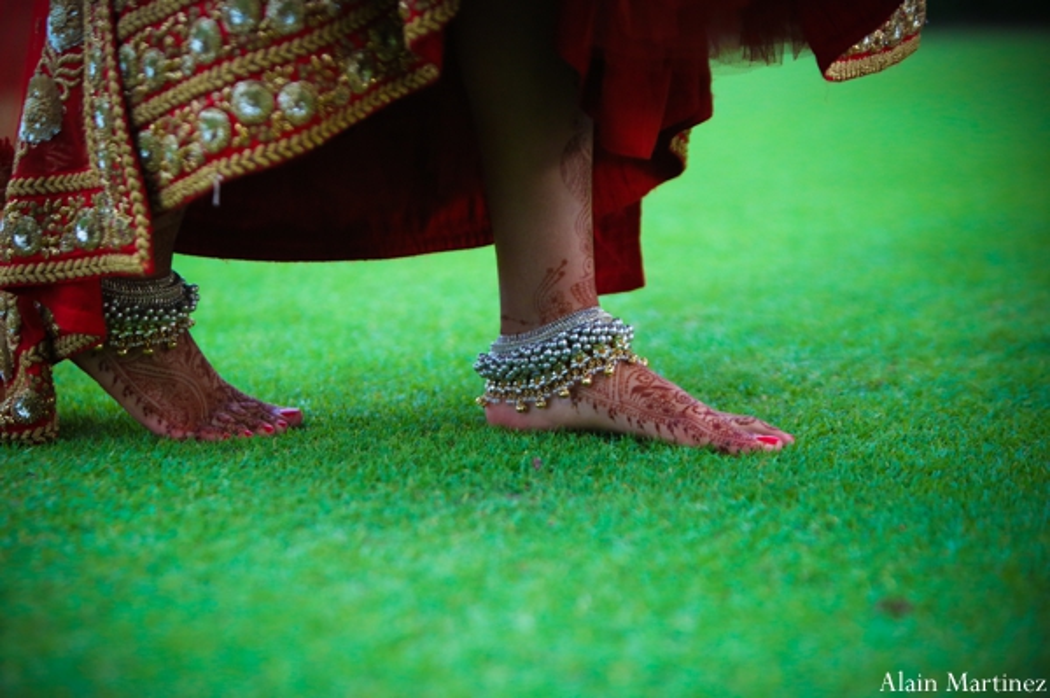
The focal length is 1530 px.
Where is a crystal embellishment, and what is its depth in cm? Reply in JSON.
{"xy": [41, 111], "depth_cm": 117.2}
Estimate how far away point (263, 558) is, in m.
0.98
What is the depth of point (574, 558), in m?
0.98
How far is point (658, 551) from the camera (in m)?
0.99
